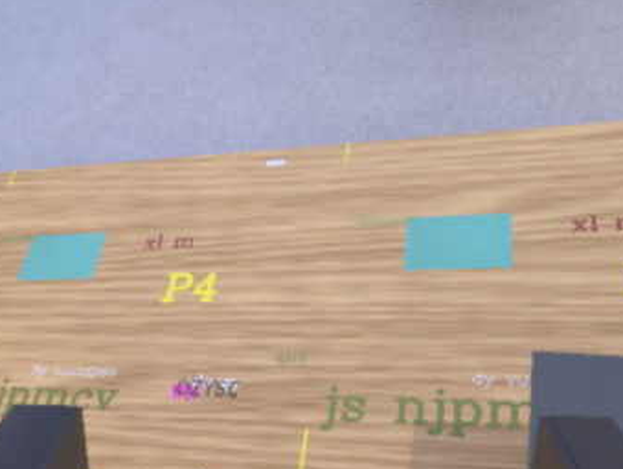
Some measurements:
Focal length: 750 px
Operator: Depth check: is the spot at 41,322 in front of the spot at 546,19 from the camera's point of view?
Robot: yes
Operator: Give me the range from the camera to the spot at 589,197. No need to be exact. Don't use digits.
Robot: twenty-six centimetres
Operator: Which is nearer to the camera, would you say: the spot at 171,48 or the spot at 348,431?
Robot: the spot at 348,431
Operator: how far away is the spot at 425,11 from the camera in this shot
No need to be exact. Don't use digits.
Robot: one hundred forty-nine centimetres
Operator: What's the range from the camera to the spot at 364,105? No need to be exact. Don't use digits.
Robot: one hundred thirty-seven centimetres
